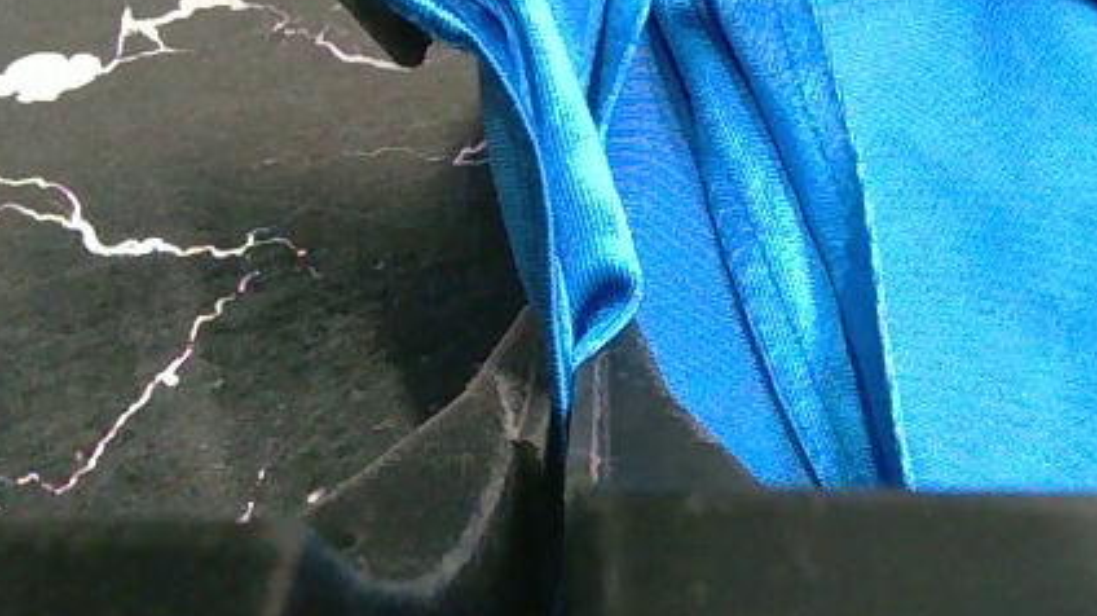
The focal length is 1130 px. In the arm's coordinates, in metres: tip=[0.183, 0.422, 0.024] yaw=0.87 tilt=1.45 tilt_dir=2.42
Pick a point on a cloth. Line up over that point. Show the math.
Cloth: pixel (860, 166)
Spot straight below the gripper: (571, 330)
Gap right in the picture ≈ 0.039 m
Gap up in the picture ≈ 0.024 m
Picture right, in the arm's axes = (cos(yaw), sin(yaw)) = (cos(0.87), sin(0.87)) = (0.645, 0.764)
Picture up, in the arm's axes = (-sin(yaw), cos(yaw)) = (-0.764, 0.645)
Move = gap right · picture right + gap up · picture up = 0.039 · (0.645, 0.764) + 0.024 · (-0.764, 0.645) = (0.007, 0.045) m
New position = tip + move = (0.183, 0.422) + (0.007, 0.045) = (0.190, 0.467) m
Distance to move = √(0.007² + 0.045²) = 0.046 m
Lined up before the move (within 0.02 m)? 0.046 ≥ 0.02, so no
